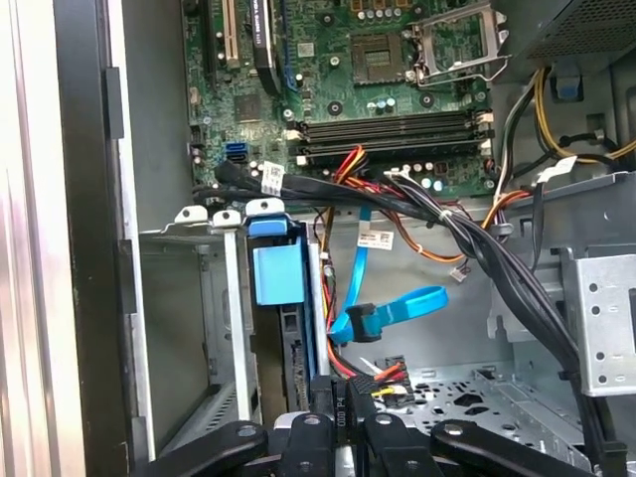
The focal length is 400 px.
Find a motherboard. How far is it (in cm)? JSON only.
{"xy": [296, 81], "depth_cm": 31.8}
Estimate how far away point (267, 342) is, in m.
0.183
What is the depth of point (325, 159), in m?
0.302
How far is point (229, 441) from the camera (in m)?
0.100
